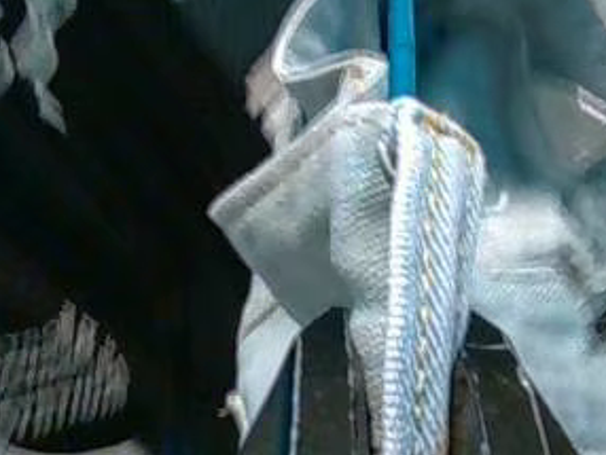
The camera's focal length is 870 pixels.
Pixel 467,422 is how far from pixel 541,9, in mm? ~102 mm
Pixel 418,424 is how far from pixel 386,117, in mm? ~34 mm
Pixel 333,373 is how far from pixel 289,371, in mm? ~4 mm
Looking at this photo, what's the depth of pixel 386,117, in mm? ~94 mm
Camera distance of pixel 541,9, in mm? ~158 mm
